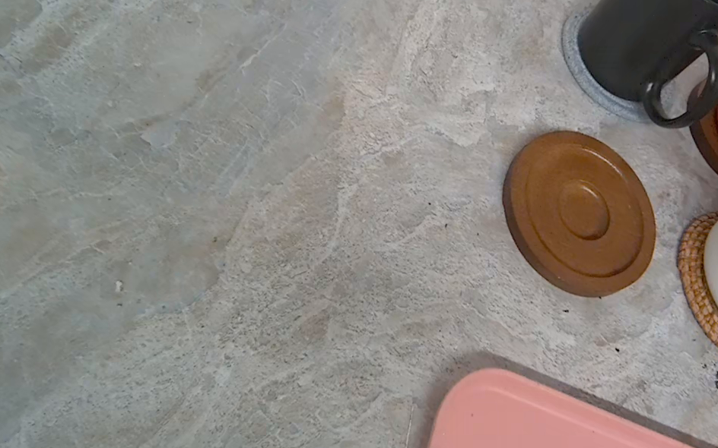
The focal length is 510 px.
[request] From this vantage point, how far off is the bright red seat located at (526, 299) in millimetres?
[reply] I'd need a view that shows the bright red seat, and this one doesn't.
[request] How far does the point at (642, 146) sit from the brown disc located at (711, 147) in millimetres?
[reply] approximately 60 millimetres
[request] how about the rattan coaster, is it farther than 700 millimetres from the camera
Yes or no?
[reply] no
